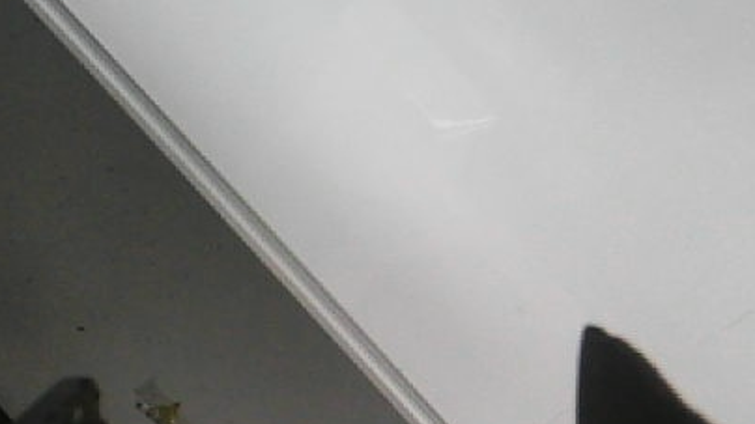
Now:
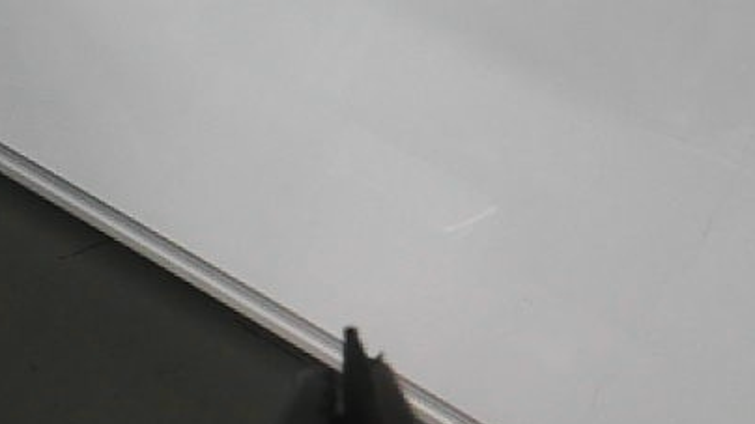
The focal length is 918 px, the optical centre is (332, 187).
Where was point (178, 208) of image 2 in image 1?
[176, 76]
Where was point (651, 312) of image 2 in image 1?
hidden
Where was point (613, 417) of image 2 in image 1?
out of view
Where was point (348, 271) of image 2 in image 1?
[338, 208]
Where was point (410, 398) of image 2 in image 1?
[359, 349]
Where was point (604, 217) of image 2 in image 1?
[635, 261]
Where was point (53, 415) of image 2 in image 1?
out of view
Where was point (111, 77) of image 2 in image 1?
out of view
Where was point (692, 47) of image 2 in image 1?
out of view
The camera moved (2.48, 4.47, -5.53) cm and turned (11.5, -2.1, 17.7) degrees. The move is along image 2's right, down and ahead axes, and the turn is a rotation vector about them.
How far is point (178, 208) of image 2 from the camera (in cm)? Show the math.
Match in image 1: (176, 76)
Lens distortion: small
Corrected for the turn = (176, 76) rotated by (-11.5, 2.1, -17.7) degrees = (212, 305)
Disparity in y = 305 - 208 = 97 px
Pixels from centre = 305 - 187 = 118 px
Depth = (focal length × move down - pixels from centre × move ahead) / disparity = (918 × 4.47 - 118 × (-5.53)) / 97 = (4103.46 - (-652.54)) / 97 = 4756 / 97 = 49.0 cm
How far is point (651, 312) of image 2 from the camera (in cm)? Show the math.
Match in image 1: hidden, so can't triangulate
Depth by eye ≈ 39.9 cm
